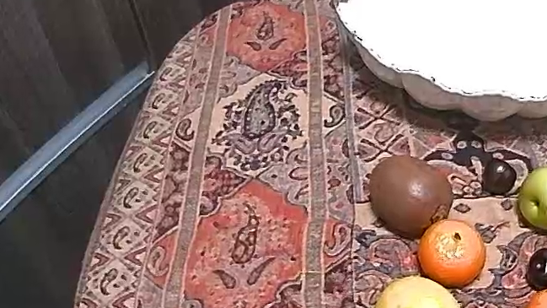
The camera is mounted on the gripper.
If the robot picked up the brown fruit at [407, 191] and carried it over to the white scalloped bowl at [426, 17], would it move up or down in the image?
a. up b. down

a. up

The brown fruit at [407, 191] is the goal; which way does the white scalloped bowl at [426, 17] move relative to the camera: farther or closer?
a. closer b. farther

a. closer

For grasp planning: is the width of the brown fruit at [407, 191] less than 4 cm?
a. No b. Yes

a. No

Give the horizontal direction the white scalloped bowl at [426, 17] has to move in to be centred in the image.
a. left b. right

a. left

